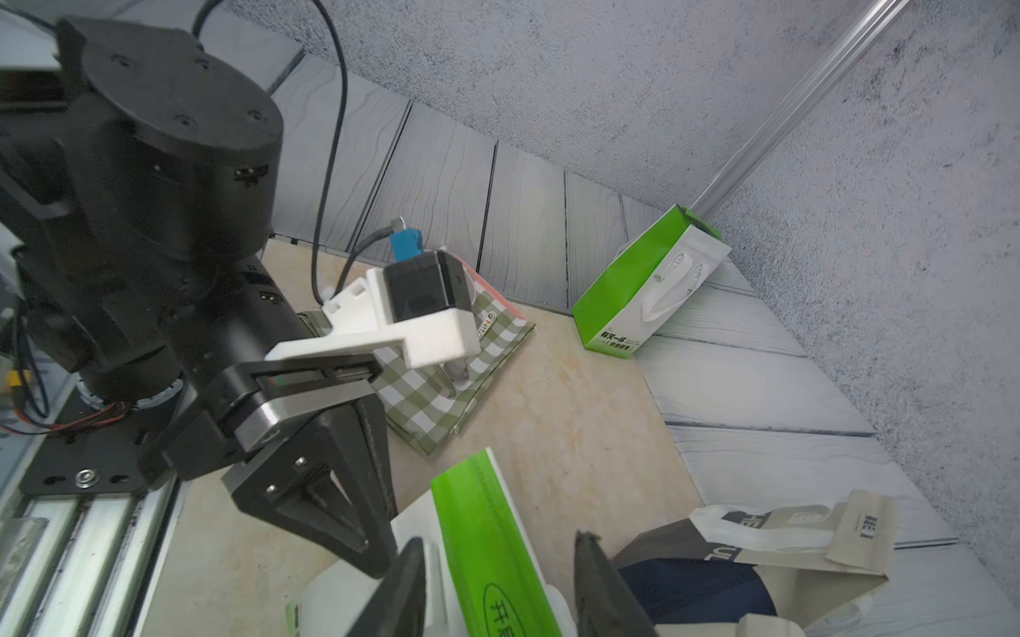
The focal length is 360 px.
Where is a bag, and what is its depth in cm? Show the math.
Position in the image: (664, 264)
Edges: (617, 256), (674, 311)
Size in the image = sqrt((674 - 617)**2 + (311 - 256)**2) = 79 px
Real size ~ 13.3 cm
Distance from the camera = focal length * real size / size in the image = 360 * 13.3 / 79 = 60.6 cm
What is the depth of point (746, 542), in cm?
30.5
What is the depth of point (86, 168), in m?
0.135
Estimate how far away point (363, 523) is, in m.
0.172
